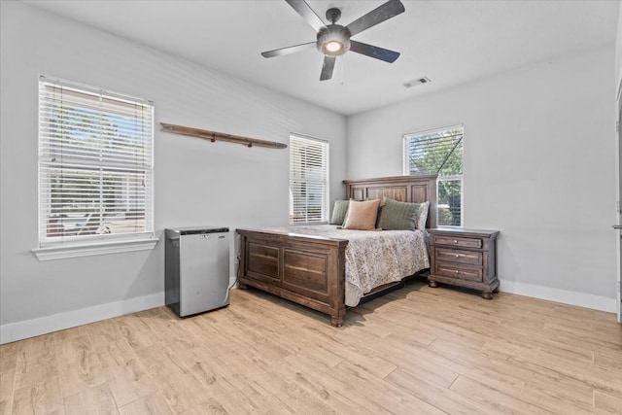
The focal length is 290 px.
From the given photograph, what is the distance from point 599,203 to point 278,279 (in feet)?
11.2

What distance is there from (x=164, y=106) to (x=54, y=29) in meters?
0.99

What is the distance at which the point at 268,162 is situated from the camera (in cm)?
412

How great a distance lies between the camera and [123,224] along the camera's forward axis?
289 centimetres

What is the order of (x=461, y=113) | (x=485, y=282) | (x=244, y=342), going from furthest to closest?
(x=461, y=113) > (x=485, y=282) > (x=244, y=342)

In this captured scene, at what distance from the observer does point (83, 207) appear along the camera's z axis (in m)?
2.66

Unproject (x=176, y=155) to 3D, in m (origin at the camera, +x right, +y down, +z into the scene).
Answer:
(-1.48, -0.58, 3.23)

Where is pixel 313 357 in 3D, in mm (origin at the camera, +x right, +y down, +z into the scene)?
(17, 1058, 2068)

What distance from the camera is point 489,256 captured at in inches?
132

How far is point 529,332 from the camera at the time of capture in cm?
244

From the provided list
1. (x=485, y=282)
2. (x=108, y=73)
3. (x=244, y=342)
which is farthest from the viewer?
(x=485, y=282)

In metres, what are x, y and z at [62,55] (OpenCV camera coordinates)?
(-2.17, -1.32, 2.55)

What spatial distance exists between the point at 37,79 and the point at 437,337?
392 cm

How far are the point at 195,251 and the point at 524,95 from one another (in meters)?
4.06

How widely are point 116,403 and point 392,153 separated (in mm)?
4350

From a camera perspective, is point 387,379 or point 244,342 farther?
point 244,342

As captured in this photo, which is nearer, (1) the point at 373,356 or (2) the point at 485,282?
(1) the point at 373,356

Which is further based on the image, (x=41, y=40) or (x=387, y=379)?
(x=41, y=40)

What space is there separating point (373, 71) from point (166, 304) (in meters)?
3.52

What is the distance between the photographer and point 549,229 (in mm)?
3262

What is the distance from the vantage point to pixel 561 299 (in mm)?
3174

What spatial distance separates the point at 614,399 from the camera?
5.28ft

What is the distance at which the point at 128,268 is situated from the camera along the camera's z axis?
2.89 metres
